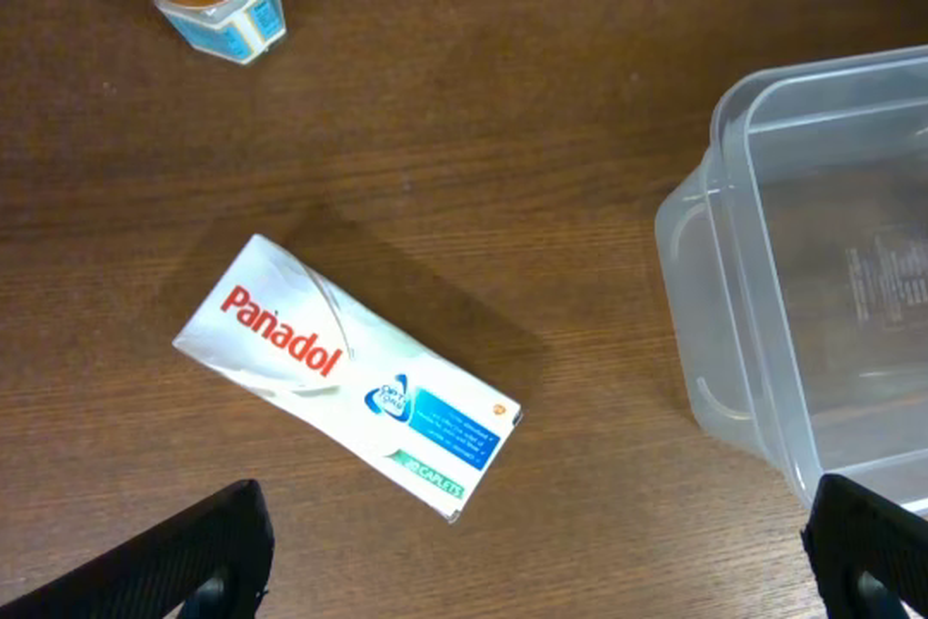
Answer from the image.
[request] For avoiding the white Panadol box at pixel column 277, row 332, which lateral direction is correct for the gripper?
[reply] right
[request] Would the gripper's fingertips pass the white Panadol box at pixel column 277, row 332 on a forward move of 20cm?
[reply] yes
